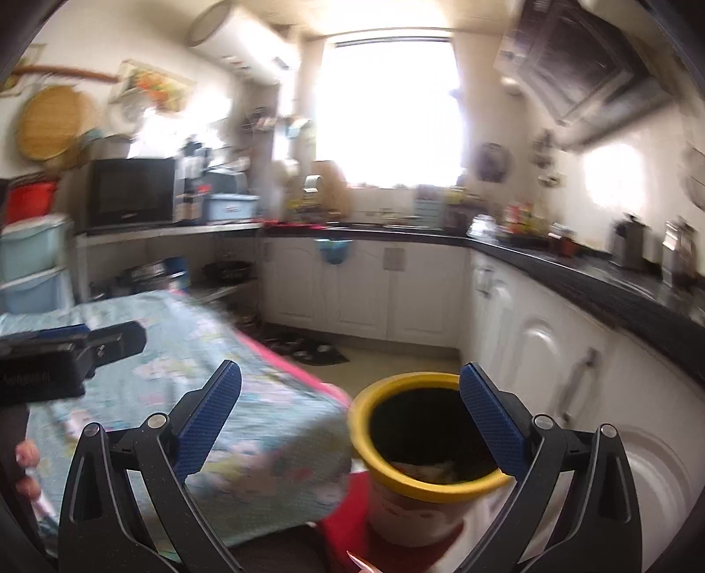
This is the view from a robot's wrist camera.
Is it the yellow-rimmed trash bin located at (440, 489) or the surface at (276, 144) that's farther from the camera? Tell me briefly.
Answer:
That's the surface at (276, 144).
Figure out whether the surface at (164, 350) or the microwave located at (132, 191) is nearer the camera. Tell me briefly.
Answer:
That would be the surface at (164, 350).
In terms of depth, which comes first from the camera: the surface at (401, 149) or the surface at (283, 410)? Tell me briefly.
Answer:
The surface at (283, 410) is closest.
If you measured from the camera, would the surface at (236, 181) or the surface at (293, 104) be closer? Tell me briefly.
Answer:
The surface at (236, 181), by the look of it.
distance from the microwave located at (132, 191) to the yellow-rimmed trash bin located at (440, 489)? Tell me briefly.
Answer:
That's roughly 1.18 metres.
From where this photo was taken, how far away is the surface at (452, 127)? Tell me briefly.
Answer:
Approximately 1.76 metres.
